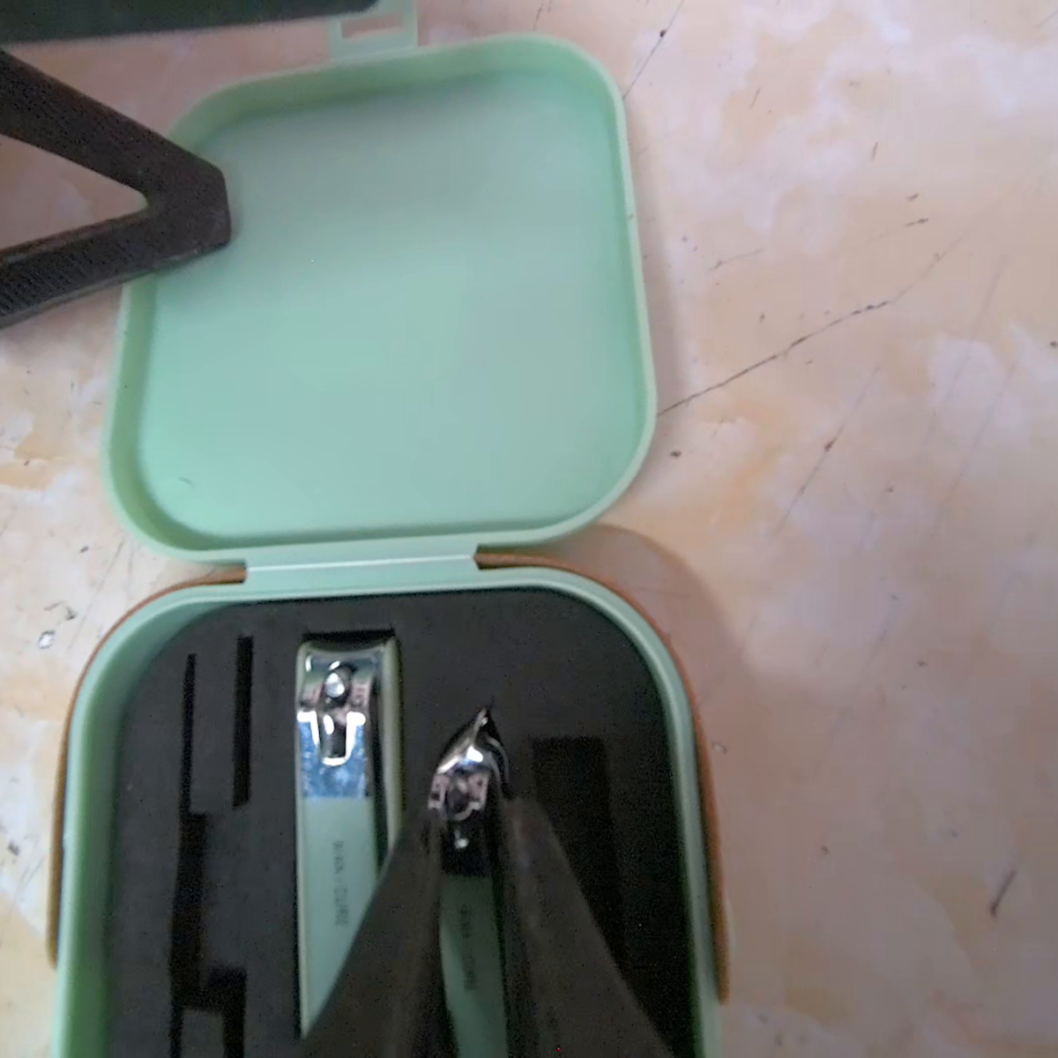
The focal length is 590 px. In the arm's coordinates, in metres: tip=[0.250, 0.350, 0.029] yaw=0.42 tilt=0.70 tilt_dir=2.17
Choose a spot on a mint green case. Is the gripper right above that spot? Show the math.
Mint green case: at (388, 387)
Going straight down, the gripper lands at: (467, 855)
Gap right in the image ≈ -0.020 m
Gap up in the image ≈ 0.083 m
Image right, in the arm's axes = (cos(yaw), sin(yaw)) = (cos(0.42), sin(0.42)) = (0.913, 0.408)
Image up, in the arm's axes = (-sin(yaw), cos(yaw)) = (-0.408, 0.913)
Move = gap right × image right + gap up × image up = -0.020 × (0.913, 0.408) + 0.083 × (-0.408, 0.913) = (-0.052, 0.068) m
Target = tip + move = (0.250, 0.350) + (-0.052, 0.068) = (0.198, 0.418) m
Length of the move = √((-0.052)² + 0.068²) = 0.086 m
Lined up (within 0.02 m)? 0.086 ≥ 0.02, so no
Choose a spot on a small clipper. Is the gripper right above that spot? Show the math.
Small clipper: at (347, 674)
Going straight down, the gripper lands at: (467, 855)
Gap right in the image ≈ -0.022 m
Gap up in the image ≈ 0.027 m
Image right, in the arm's axes = (cos(yaw), sin(yaw)) = (cos(0.42), sin(0.42)) = (0.913, 0.408)
Image up, in the arm's axes = (-sin(yaw), cos(yaw)) = (-0.408, 0.913)
Move = gap right × image right + gap up × image up = -0.022 × (0.913, 0.408) + 0.027 × (-0.408, 0.913) = (-0.031, 0.016) m
Target = tip + move = (0.250, 0.350) + (-0.031, 0.016) = (0.219, 0.366) m
Length of the move = √((-0.031)² + 0.016²) = 0.035 m
Lined up (within 0.02 m)? 0.035 ≥ 0.02, so no
